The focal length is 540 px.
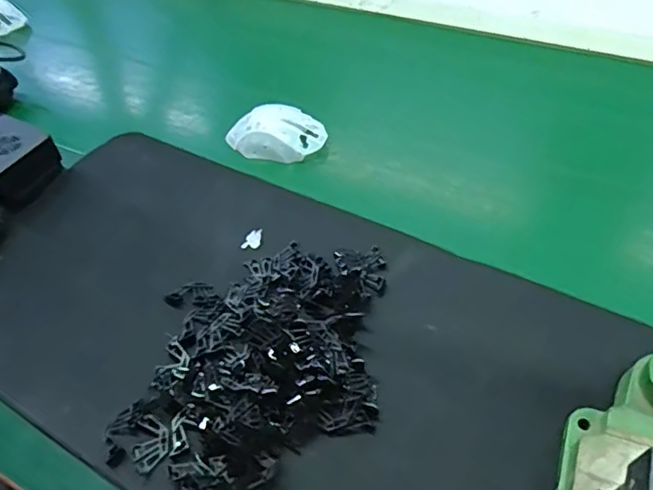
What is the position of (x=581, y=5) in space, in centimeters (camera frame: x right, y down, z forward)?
(35.5, -33.3, 75.3)

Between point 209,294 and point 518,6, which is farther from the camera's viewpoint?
point 518,6

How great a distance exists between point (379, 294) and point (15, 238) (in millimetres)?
376

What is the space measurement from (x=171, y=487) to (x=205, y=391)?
0.070 m

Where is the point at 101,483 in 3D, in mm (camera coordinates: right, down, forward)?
(-166, 176, 399)

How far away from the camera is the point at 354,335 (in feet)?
1.420

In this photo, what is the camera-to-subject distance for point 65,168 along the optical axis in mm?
613

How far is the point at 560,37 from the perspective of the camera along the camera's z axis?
71.0 centimetres

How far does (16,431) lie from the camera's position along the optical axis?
1.444 ft

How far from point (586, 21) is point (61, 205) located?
698 mm

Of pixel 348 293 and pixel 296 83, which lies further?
pixel 296 83

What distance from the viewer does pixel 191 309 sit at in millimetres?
476

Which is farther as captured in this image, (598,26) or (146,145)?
(598,26)

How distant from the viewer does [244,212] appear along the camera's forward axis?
1.748 feet

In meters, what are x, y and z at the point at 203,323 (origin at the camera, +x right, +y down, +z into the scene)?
(-0.106, 0.067, 0.466)

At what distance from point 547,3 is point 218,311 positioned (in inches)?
25.35

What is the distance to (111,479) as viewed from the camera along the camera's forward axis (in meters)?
0.398

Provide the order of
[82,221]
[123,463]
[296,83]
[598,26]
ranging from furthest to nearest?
[296,83] > [598,26] > [82,221] > [123,463]

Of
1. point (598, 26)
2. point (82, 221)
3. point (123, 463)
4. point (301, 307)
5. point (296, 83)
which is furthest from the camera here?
point (296, 83)

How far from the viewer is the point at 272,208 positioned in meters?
0.532

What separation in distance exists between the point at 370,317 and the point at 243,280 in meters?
0.122

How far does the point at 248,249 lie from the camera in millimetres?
514

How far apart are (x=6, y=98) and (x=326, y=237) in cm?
51.8
